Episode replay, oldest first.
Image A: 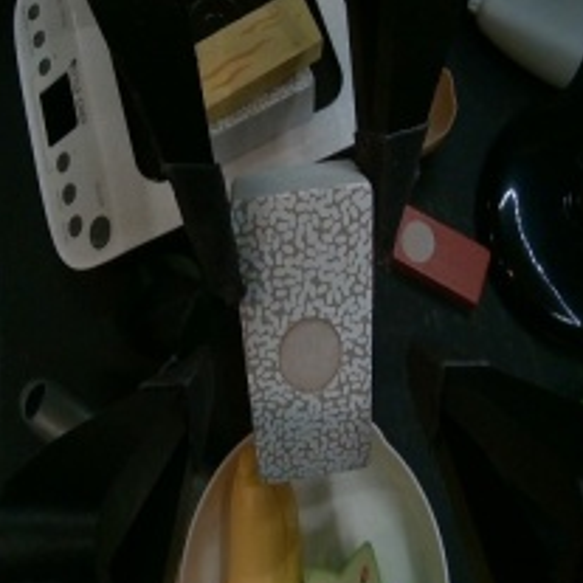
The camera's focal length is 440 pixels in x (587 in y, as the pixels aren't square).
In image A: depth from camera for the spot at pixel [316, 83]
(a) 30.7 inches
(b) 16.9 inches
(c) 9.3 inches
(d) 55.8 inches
c

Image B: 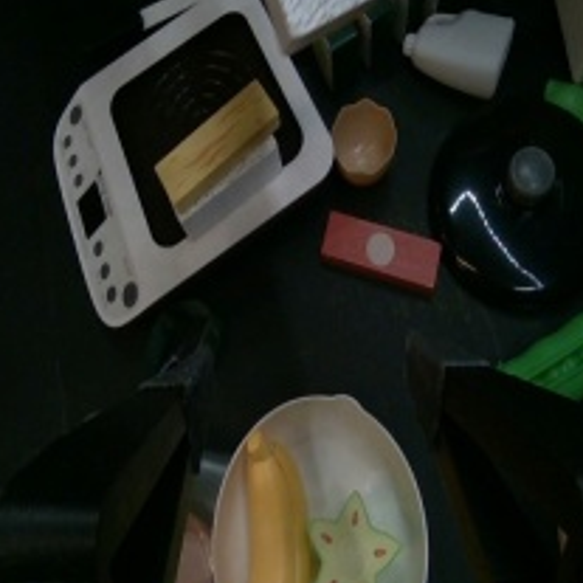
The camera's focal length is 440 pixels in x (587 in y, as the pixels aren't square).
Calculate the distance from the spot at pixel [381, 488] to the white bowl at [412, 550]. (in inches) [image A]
1.0 inches

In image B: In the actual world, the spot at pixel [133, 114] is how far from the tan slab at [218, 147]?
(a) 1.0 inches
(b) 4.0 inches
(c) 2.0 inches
b

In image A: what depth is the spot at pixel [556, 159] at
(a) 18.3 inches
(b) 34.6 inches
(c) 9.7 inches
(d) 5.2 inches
c

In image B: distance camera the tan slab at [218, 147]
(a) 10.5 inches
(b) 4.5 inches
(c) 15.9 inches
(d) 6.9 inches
a

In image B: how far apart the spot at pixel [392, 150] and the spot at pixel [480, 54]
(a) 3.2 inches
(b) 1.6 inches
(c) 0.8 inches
a

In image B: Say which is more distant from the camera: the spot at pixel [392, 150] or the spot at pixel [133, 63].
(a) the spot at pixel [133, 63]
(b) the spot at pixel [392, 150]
a

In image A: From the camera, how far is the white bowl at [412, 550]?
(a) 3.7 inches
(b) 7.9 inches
b

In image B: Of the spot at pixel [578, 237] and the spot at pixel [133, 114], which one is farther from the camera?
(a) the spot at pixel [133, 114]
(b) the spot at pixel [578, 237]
a

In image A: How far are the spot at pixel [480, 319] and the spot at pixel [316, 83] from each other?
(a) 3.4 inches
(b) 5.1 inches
b

